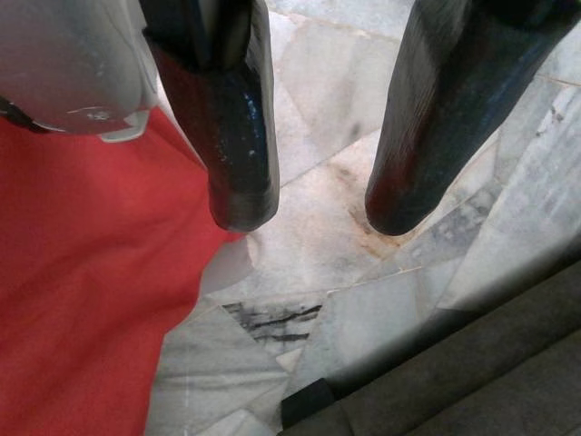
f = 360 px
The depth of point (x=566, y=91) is 67.0 cm.
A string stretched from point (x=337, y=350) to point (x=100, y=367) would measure 63.2 cm.
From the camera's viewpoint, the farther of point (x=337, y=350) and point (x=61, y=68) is point (x=337, y=350).
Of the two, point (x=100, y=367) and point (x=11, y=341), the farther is point (x=100, y=367).
